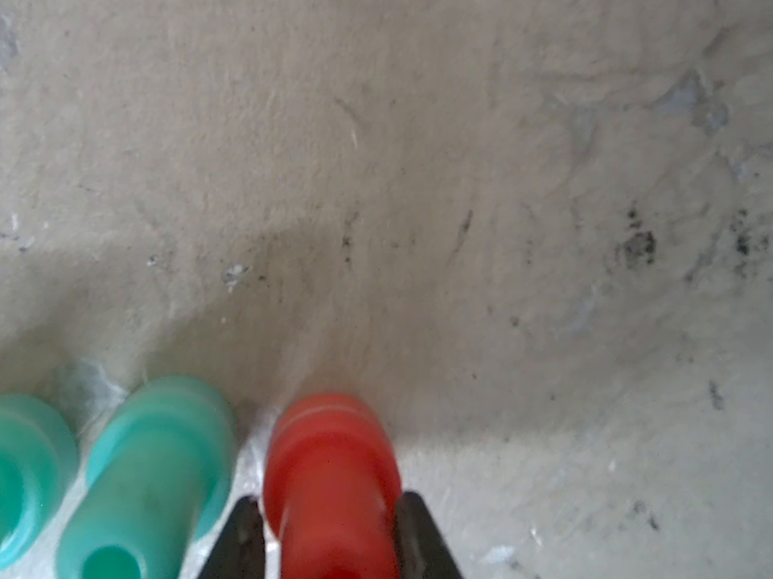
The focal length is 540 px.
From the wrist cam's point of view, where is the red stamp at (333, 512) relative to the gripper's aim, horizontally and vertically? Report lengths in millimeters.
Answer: That's 1 mm right and 12 mm up.
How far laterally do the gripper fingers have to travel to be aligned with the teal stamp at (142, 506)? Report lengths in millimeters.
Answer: 27 mm left.
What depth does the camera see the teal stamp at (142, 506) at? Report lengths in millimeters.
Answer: Roughly 79 mm.
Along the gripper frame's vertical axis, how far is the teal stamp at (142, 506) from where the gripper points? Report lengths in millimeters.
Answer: The teal stamp at (142, 506) is 17 mm up.
